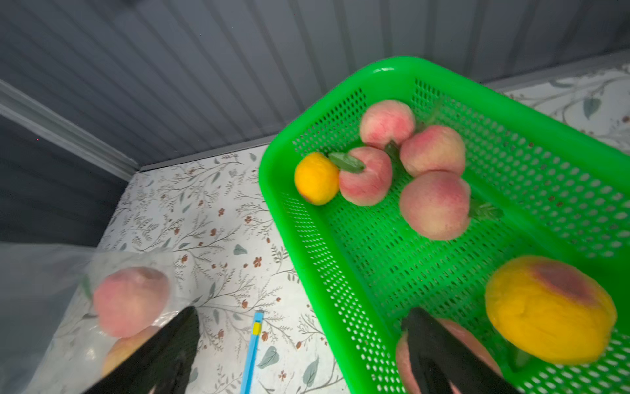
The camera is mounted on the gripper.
### In the image, is the larger yellow fruit near (549, 307) down or up with respect to the green basket near (273, 191)?
Down

### Taking the green basket near (273, 191) as the fixed target, in which direction, right or left, must the larger yellow fruit near (549, 307) travel within the frame?
Left

### left or right: which way does the small yellow fruit near (315, 180) go to reach the larger yellow fruit near (549, 307)?
Right

### Taking the small yellow fruit near (315, 180) as the reference, is the larger yellow fruit near (549, 307) closer or farther from the camera's point of view?
Closer

